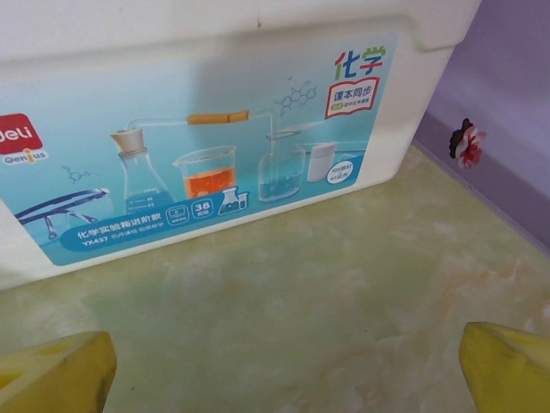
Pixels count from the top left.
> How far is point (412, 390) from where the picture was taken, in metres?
Its depth is about 0.156 m.
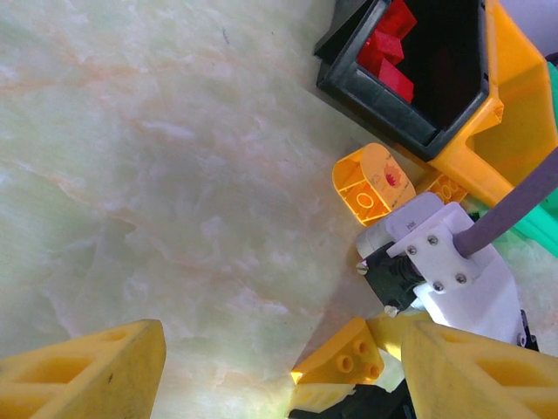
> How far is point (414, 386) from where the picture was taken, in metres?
Its depth is about 0.088 m.
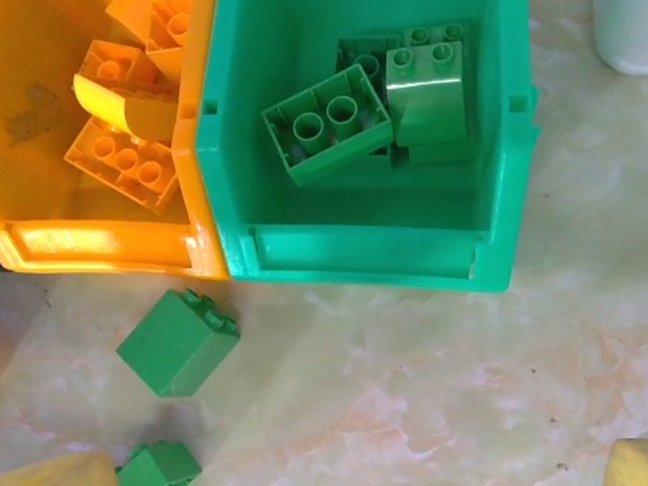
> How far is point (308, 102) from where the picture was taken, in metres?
Its depth is about 0.227 m.
